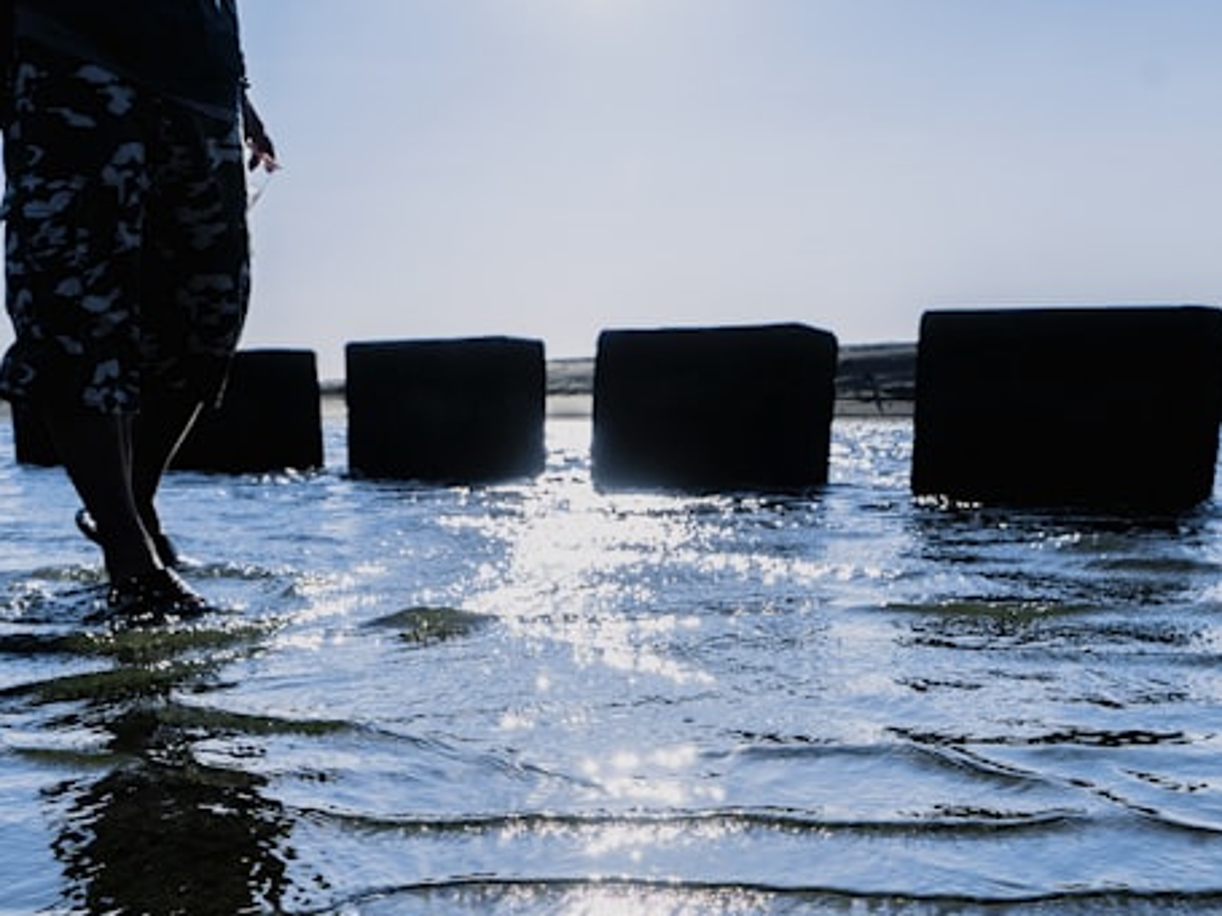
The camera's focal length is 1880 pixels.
the patterned shorts near (119, 240) estimated length:
0.53 metres
the patterned shorts near (119, 240) breadth:
0.37 metres
the patterned shorts near (119, 240) depth from viewpoint:
2.90 metres
